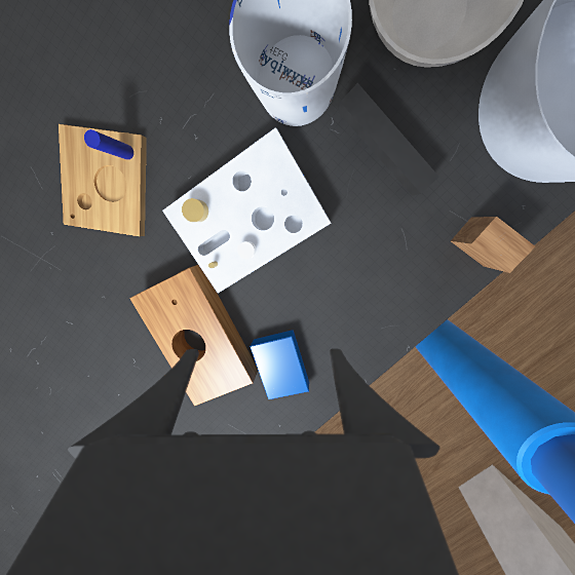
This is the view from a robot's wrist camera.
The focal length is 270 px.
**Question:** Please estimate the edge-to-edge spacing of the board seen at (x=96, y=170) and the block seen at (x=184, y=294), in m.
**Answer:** About 0.052 meters

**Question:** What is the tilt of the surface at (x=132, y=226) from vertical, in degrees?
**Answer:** About 90 deg

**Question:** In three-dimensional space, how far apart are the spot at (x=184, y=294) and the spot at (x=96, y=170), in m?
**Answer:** About 0.150 meters

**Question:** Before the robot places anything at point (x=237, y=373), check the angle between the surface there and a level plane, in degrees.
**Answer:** About 0 deg

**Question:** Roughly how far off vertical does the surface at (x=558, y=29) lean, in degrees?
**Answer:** About 90 deg

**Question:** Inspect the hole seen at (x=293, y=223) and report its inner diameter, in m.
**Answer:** About 0.017 meters

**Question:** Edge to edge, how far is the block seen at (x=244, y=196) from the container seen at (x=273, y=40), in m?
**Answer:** About 0.009 meters

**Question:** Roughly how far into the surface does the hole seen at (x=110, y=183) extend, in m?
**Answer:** About 0.003 meters

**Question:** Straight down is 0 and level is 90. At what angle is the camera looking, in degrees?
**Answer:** About 14 deg

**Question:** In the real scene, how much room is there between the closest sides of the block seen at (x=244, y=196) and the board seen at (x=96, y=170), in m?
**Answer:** About 0.032 meters

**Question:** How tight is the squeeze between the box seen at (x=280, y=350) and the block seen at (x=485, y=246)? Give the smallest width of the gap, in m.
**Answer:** About 0.178 meters

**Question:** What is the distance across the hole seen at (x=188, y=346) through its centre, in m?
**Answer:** About 0.037 meters

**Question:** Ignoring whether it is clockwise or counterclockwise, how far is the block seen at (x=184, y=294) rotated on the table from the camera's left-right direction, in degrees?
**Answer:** About 64 deg

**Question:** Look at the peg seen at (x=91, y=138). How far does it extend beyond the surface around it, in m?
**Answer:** About 0.043 meters

